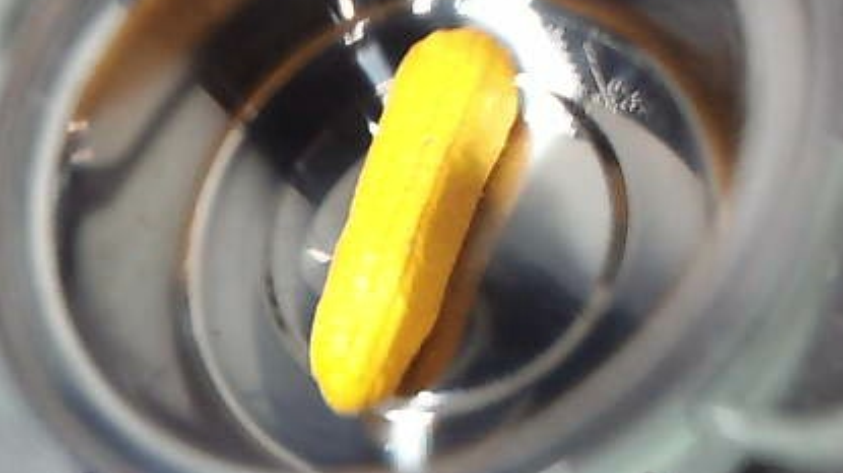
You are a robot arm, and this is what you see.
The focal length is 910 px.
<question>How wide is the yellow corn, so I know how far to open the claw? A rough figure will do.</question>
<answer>Maybe 4 centimetres.</answer>
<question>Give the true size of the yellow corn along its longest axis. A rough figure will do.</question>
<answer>Estimated 14 centimetres.</answer>
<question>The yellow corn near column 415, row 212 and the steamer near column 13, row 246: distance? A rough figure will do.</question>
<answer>About 12 centimetres, straight-line.</answer>
